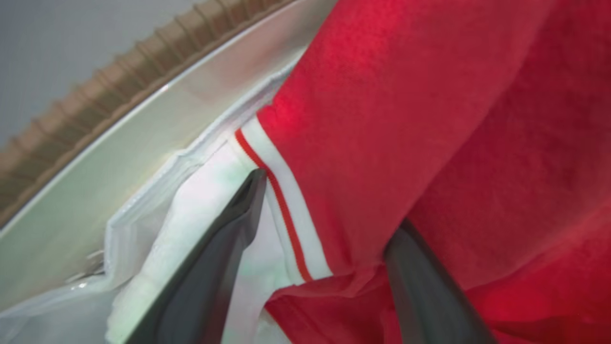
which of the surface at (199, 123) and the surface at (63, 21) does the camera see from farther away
The surface at (63, 21).
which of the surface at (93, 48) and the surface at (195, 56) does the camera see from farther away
The surface at (93, 48).
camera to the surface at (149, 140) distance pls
76 millimeters from the camera.
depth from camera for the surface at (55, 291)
It's roughly 79 millimeters from the lens.
